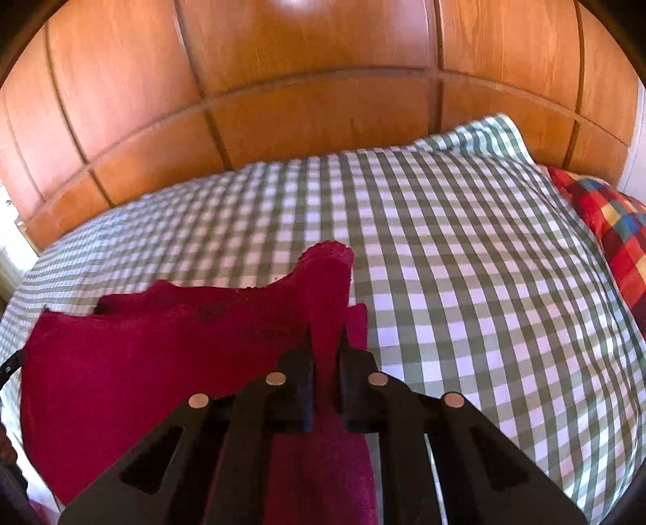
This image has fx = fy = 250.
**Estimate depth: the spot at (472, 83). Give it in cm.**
Roughly 28.8cm.

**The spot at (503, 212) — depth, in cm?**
24.2cm.

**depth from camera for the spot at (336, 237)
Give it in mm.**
The depth is 242mm.

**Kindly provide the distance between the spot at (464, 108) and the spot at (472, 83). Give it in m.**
Approximately 0.058m.

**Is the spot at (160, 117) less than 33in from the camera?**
Yes

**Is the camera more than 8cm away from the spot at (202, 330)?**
Yes

